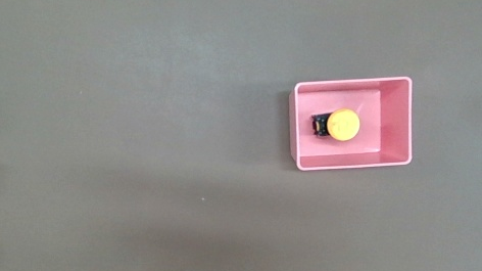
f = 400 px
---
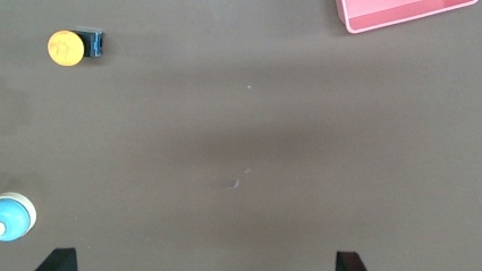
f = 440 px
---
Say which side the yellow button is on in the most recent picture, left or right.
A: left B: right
A
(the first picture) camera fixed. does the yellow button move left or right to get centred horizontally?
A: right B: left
B
